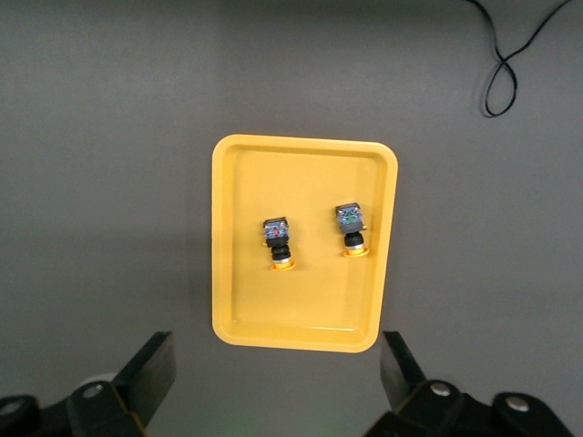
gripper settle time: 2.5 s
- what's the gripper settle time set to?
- 2.5 s
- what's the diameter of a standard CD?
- 120 mm
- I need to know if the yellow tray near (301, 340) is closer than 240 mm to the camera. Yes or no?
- No.
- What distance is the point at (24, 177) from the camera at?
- The range from the camera to the point at (24, 177) is 551 mm.
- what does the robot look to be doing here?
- It seems to be picking or placing small electronic-looking parts in a shallow container.
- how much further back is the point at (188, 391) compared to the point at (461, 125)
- The point at (188, 391) sits deeper in the scene than the point at (461, 125), by 123 mm.
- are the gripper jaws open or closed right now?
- Open
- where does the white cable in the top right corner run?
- The cable is black, not white; it loops and runs off the top edge
